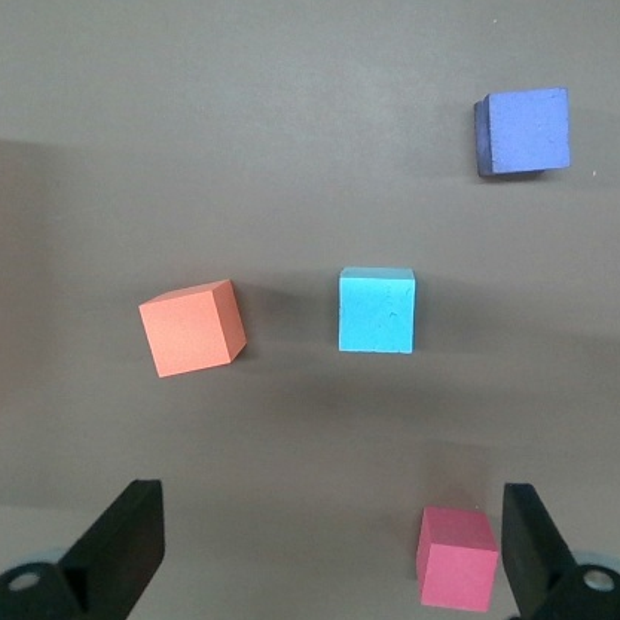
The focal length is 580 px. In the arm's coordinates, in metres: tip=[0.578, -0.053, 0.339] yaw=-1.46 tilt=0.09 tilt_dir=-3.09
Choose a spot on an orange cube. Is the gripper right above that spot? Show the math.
Orange cube: pixel (194, 329)
Where the gripper would land: (360, 292)
Error right in the picture ≈ -0.130 m
Error up in the picture ≈ -0.027 m
Picture right, in the arm's axes = (cos(yaw), sin(yaw)) = (cos(-1.46), sin(-1.46)) = (0.111, -0.994)
Picture up, in the arm's axes = (-sin(yaw), cos(yaw)) = (0.994, 0.111)
Move = error right · picture right + error up · picture up = -0.130 · (0.111, -0.994) + (-0.027) · (0.994, 0.111) = (-0.041, 0.126) m
Goal = tip + move = (0.578, -0.053) + (-0.041, 0.126) = (0.537, 0.073) m
Distance to move = √((-0.041)² + 0.126²) = 0.133 m
Lined up (within 0.02 m)? 0.133 ≥ 0.02, so no
